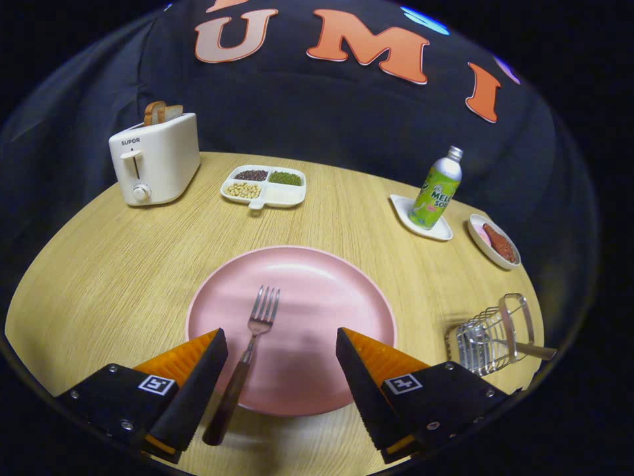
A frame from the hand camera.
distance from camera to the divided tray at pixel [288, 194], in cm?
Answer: approx. 37.8cm
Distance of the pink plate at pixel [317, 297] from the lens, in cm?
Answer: approx. 23.0cm
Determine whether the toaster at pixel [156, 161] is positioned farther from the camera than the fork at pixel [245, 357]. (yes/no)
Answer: yes
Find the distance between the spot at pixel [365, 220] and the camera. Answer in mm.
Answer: approx. 390mm
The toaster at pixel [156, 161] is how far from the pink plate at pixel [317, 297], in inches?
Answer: approx. 12.0in
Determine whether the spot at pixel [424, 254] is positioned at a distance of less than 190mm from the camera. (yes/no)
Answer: no
